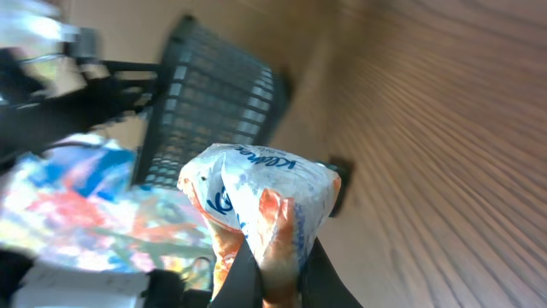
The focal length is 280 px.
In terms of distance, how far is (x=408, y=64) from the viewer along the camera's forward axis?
0.301 metres

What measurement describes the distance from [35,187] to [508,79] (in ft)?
4.689

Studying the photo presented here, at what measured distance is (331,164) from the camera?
38.6 cm

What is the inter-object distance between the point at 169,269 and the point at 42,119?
47.38 inches

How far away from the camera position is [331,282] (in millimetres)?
60

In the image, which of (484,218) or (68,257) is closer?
(484,218)

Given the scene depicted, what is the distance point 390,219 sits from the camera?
0.259m

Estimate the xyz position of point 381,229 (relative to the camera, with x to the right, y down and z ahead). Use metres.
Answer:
(0.106, 0.074, 0.266)

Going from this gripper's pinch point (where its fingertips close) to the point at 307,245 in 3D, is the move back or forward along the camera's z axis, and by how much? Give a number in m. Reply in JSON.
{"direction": "back", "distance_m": 0.022}

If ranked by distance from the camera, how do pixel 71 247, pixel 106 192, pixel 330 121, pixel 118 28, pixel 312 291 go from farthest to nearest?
pixel 71 247 > pixel 106 192 > pixel 118 28 > pixel 330 121 > pixel 312 291

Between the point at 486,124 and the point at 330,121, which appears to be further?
the point at 330,121

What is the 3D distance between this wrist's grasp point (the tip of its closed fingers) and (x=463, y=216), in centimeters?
17.3

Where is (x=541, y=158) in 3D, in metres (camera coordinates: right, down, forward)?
(0.164, 0.004, 0.167)

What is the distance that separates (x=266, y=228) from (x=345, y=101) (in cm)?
36.0

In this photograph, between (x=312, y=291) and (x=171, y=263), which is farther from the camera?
(x=171, y=263)

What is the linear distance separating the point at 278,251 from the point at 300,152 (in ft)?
1.402

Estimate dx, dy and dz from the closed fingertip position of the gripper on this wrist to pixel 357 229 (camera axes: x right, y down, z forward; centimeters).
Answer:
(9.3, 4.7, 20.1)

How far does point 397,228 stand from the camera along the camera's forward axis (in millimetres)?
248

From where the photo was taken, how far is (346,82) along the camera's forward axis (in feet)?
1.361

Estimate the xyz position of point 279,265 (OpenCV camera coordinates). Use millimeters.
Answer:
(2, 28, 69)

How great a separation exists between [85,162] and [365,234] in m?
1.139

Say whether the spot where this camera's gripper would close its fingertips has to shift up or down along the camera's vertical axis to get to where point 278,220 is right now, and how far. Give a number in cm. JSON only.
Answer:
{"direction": "up", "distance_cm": 1.8}

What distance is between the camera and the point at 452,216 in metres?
0.205

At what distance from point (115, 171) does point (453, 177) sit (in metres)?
1.165

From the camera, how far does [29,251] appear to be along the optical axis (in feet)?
3.977

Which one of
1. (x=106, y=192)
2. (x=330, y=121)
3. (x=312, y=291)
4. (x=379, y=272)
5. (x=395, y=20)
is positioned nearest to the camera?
(x=312, y=291)

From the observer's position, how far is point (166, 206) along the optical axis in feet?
3.914
